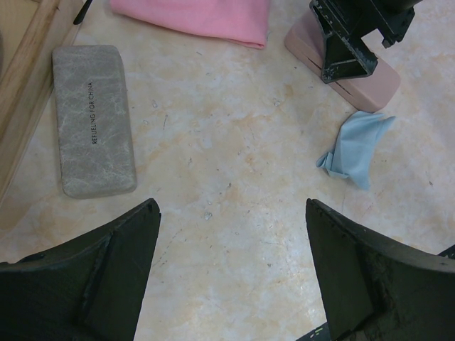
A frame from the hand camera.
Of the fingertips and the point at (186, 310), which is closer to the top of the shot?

The fingertips.

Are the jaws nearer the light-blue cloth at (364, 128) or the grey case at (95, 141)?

The grey case.

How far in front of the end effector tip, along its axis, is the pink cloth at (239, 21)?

Roughly 11.6 inches.

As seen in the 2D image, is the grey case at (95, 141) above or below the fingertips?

Above.

